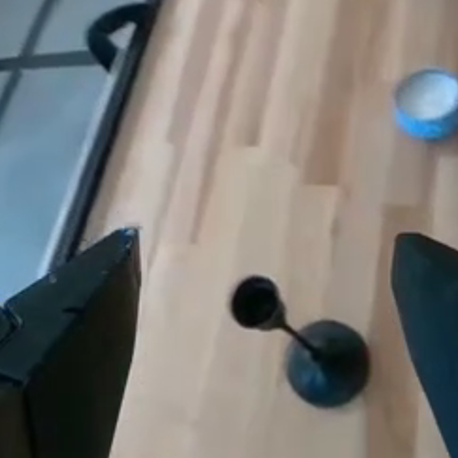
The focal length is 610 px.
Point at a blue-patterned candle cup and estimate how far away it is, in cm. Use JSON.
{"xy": [430, 108], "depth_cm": 54.8}
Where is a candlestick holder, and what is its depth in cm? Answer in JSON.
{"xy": [327, 366], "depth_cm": 48.0}
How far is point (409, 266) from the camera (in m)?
0.098
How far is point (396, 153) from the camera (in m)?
0.571
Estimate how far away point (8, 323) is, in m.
0.071
